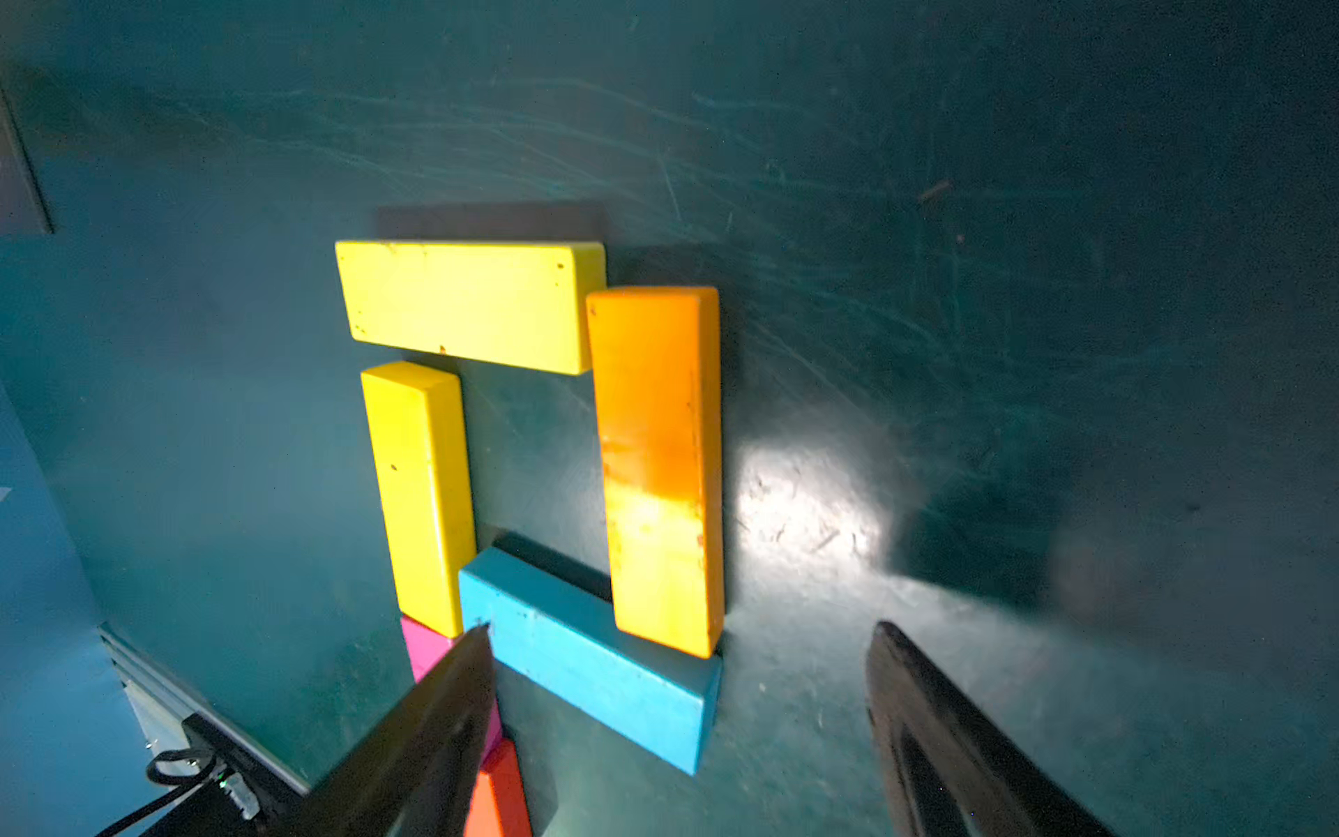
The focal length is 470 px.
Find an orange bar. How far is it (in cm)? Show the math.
Location: (660, 464)
Opposite edges: (652, 288), (659, 643)
Size in the image = sqrt((659 - 652)**2 + (643 - 288)**2) = 355 px
Real size ~ 8.8 cm
Distance from the camera = focal length * real size / size in the image = 470 * 8.8 / 355 = 11.7 cm
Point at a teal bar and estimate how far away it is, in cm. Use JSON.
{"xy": [586, 667], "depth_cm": 14.2}
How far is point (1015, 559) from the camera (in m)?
0.10
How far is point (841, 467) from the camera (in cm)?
10.7
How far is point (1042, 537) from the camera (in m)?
0.09
